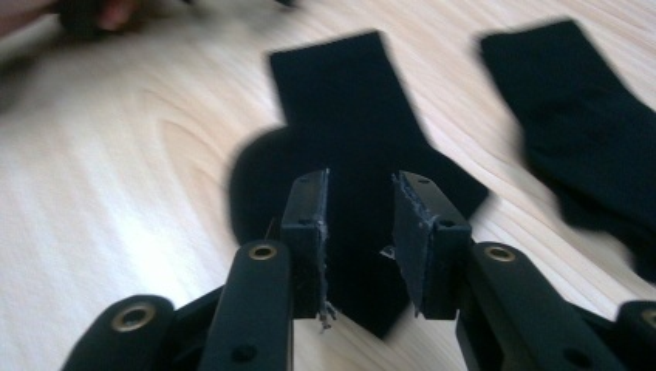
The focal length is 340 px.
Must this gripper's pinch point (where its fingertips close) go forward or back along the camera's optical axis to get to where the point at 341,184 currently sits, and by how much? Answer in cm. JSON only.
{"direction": "forward", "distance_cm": 5.1}

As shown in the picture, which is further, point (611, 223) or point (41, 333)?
point (611, 223)

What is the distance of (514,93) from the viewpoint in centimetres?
19.5

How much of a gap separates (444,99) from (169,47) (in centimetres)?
17.4

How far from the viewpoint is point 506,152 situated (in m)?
0.18

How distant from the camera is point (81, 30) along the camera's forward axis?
203 millimetres

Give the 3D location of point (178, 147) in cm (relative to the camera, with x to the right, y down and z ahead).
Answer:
(-7.9, -2.0, 17.9)

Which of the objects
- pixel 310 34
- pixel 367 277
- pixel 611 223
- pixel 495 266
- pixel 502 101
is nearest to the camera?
pixel 495 266

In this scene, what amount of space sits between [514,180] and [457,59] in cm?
8.6

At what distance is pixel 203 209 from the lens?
0.16m

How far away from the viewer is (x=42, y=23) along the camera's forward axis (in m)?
0.22

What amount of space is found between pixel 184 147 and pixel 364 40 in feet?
0.42

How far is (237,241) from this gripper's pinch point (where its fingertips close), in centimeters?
7.0

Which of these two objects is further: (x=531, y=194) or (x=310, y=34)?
(x=310, y=34)

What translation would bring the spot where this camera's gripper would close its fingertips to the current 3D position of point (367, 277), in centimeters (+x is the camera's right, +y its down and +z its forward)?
(0.7, 3.1, 2.4)

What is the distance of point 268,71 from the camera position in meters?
0.20

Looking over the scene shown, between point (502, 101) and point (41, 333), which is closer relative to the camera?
point (41, 333)

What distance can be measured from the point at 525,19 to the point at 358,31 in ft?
0.38

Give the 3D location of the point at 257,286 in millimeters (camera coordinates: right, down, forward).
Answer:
(-13, 18, 61)

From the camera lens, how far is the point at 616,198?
0.16 m

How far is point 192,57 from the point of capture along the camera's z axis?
20.8cm

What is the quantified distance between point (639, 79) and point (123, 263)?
304 mm

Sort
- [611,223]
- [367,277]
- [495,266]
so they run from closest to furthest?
[495,266]
[367,277]
[611,223]

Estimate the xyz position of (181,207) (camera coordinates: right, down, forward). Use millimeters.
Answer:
(-71, 11, 164)

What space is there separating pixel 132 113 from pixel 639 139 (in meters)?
0.27

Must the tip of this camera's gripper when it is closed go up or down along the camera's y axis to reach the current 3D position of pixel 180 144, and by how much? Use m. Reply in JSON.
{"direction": "up", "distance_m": 0.028}

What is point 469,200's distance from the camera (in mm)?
166
